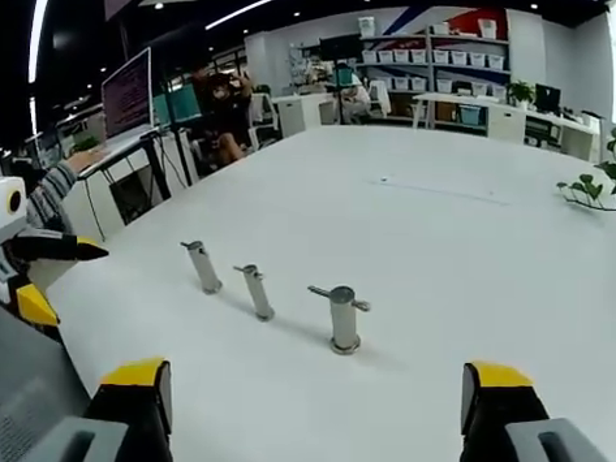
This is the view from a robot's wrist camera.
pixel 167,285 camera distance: 0.34 m
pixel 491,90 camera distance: 3.66 m
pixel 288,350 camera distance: 0.24 m
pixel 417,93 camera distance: 4.50 m
